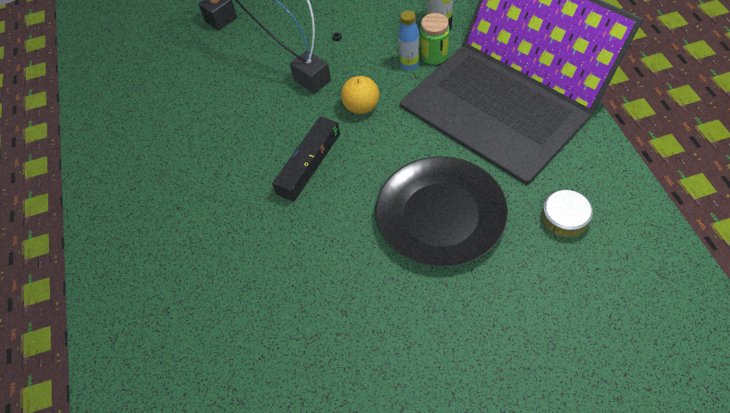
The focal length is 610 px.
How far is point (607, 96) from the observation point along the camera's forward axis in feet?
7.651

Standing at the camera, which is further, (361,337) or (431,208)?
(431,208)

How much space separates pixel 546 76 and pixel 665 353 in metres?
0.593

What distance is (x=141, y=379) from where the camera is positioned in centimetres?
102.7

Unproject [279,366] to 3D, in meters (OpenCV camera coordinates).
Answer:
(-0.142, 0.266, 1.019)

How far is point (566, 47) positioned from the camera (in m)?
1.231

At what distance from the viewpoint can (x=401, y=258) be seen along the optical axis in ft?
3.642

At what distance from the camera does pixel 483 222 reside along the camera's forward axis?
1.128 m

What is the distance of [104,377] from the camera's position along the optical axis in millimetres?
1035

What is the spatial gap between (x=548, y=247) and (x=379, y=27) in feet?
2.212

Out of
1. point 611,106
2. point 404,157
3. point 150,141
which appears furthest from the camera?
point 611,106

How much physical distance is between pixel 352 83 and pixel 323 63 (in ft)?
0.346

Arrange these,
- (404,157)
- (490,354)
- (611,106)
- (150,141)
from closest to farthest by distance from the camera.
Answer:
(490,354) < (404,157) < (150,141) < (611,106)

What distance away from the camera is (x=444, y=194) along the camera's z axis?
3.849 feet

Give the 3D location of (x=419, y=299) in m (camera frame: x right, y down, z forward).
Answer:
(0.095, 0.162, 1.063)

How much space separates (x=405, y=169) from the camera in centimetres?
119.1

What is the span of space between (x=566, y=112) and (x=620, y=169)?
0.162 metres

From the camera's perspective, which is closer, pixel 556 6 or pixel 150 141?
pixel 556 6

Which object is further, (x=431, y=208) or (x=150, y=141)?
(x=150, y=141)

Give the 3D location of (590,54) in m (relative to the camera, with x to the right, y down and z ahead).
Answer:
(0.441, -0.298, 1.205)

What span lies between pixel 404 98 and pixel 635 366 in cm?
68.1

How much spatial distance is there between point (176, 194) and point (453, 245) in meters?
0.558

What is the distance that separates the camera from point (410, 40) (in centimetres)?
129.3
